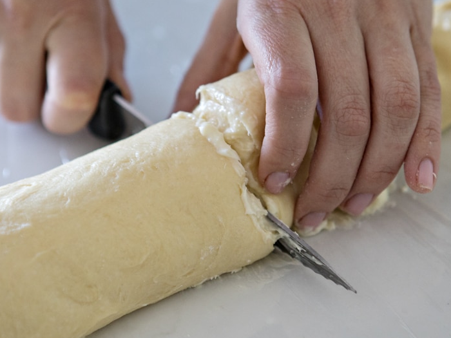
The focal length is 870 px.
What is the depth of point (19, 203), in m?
0.272
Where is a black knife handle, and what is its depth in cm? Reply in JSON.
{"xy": [107, 114], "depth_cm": 33.5}
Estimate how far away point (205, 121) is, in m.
0.296
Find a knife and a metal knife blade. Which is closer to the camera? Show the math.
Knife: at (135, 122), depth ≈ 33.1 cm
Metal knife blade: at (305, 252), depth ≈ 29.1 cm
Comparison: 29.1 < 33.1
Answer: metal knife blade
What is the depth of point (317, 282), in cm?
30.0
